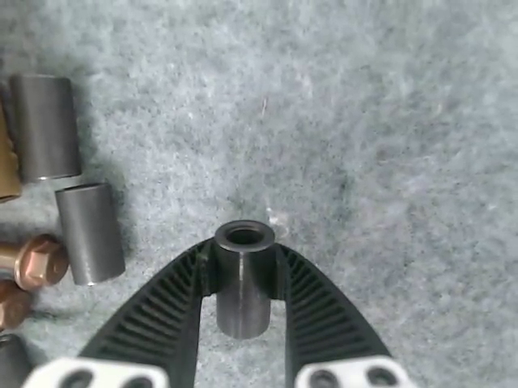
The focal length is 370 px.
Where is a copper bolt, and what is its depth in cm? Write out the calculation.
Pixel: (38, 263)
Endpoints: (29, 240), (38, 287)
Size in pixels = √((38 − 29)² + (287 − 240)²) = 48 px
True size ≈ 1.7 cm
Depth = focal length × true size / size in pixels = 370 × 1.7 / 48 = 13.1 cm
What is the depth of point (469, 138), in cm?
12.4
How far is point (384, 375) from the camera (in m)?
0.074
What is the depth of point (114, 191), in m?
0.138
